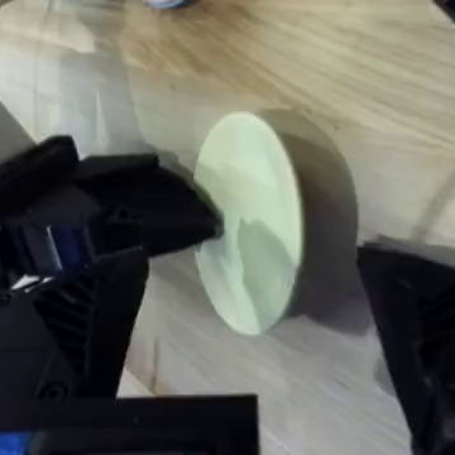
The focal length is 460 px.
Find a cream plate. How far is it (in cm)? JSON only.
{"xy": [248, 263], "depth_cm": 24.3}
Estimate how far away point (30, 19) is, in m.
0.417
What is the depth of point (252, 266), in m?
0.240
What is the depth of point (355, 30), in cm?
21.4
